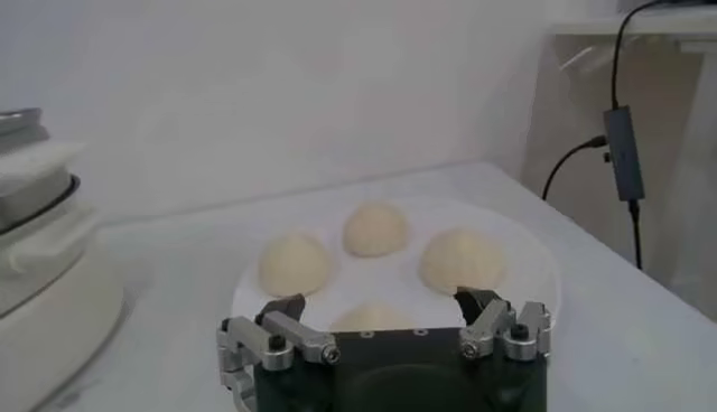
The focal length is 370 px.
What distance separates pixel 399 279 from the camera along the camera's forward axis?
0.40 m

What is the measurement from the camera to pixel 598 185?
2.421ft

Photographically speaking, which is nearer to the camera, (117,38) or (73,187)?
(73,187)

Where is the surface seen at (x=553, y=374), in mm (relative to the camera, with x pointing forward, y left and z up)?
(284, -150, -126)

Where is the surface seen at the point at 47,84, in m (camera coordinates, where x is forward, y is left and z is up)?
(0.549, 0.472, 0.193)

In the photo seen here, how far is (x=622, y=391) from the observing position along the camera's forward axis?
26.6cm

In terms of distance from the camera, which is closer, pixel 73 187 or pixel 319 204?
pixel 73 187

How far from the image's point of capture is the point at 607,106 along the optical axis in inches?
26.26

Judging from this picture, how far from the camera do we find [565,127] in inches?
28.30

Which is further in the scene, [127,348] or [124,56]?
[124,56]

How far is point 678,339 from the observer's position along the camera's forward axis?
0.30 m

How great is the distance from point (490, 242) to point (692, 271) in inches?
20.47

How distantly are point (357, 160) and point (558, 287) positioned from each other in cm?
42.3

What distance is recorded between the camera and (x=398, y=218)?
0.51 m

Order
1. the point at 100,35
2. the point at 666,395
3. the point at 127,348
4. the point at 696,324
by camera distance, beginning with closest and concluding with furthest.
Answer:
1. the point at 666,395
2. the point at 696,324
3. the point at 127,348
4. the point at 100,35

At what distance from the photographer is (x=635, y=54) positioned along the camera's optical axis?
59.9 centimetres

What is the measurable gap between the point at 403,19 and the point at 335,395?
0.59 m

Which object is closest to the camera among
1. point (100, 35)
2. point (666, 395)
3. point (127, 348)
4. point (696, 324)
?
point (666, 395)

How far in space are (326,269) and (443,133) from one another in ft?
1.27

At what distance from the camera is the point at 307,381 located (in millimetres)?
137

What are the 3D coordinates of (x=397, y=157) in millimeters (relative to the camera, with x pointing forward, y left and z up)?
(692, -67, 104)

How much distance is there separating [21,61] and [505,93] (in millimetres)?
769

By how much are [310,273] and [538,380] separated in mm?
303
